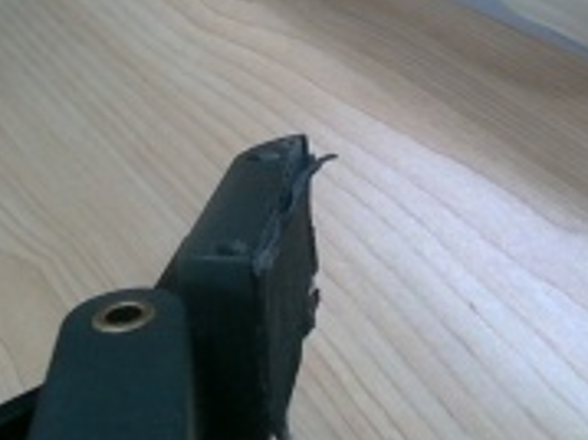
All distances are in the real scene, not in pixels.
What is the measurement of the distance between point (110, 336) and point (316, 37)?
0.660 feet

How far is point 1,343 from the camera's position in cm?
24.4

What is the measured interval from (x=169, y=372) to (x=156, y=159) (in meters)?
0.20

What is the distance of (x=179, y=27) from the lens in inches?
11.24

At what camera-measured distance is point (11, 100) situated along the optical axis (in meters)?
0.30

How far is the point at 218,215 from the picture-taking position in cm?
8.4

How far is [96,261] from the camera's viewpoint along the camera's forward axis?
0.803ft

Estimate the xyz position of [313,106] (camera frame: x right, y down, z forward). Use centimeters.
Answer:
(0.7, -3.8, 24.1)

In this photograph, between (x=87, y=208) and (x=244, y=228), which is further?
(x=87, y=208)

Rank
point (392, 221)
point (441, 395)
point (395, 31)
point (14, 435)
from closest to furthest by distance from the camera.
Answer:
1. point (14, 435)
2. point (441, 395)
3. point (392, 221)
4. point (395, 31)

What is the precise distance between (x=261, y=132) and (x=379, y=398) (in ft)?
0.33

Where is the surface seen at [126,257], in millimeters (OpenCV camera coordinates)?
(-52, 11, 241)

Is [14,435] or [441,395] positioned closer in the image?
[14,435]

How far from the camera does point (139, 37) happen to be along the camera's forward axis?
29.1 cm

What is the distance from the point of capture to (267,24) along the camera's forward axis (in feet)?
0.88

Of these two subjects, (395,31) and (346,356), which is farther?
(395,31)

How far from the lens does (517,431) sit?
0.17 m

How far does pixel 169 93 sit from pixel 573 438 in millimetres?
181

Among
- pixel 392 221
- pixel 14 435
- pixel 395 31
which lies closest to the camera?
pixel 14 435

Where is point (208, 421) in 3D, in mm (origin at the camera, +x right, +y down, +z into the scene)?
(-9, 21, 80)

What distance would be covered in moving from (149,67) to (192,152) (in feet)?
0.17

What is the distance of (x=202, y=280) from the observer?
0.07m

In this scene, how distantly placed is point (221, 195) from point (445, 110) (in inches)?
5.78
